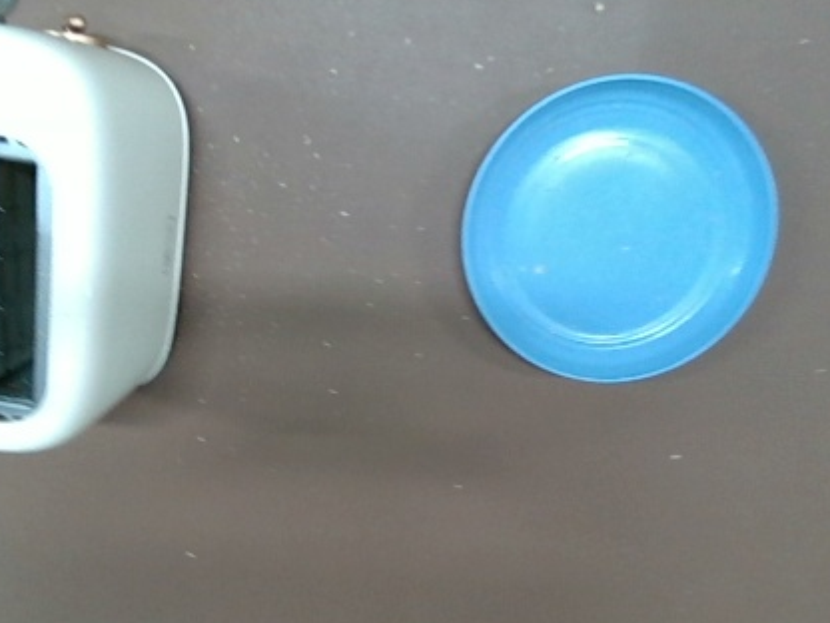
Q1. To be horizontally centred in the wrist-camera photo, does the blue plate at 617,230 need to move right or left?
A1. Left.

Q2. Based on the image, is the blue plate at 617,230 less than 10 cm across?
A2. No.

